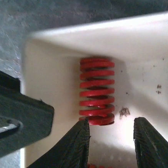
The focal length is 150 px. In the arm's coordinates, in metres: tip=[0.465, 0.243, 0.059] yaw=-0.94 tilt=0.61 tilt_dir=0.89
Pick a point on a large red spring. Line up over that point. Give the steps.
Large red spring: at (96, 91)
Spot straight below the gripper: (114, 118)
Error right in the picture ≈ -0.013 m
Error up in the picture ≈ 0.023 m
Picture right, in the arm's axes = (cos(yaw), sin(yaw)) = (cos(-0.94), sin(-0.94)) = (0.590, -0.808)
Picture up, in the arm's axes = (-sin(yaw), cos(yaw)) = (0.808, 0.590)
Move = error right * picture right + error up * picture up = -0.013 * (0.590, -0.808) + 0.023 * (0.808, 0.590) = (0.011, 0.024) m
Target = tip + move = (0.465, 0.243) + (0.011, 0.024) = (0.476, 0.267) m
Length of the move = sqrt(0.011^2 + 0.024^2) = 0.026 m
Lined up to begin with (within 0.02 m)? 0.026 >= 0.02, so no
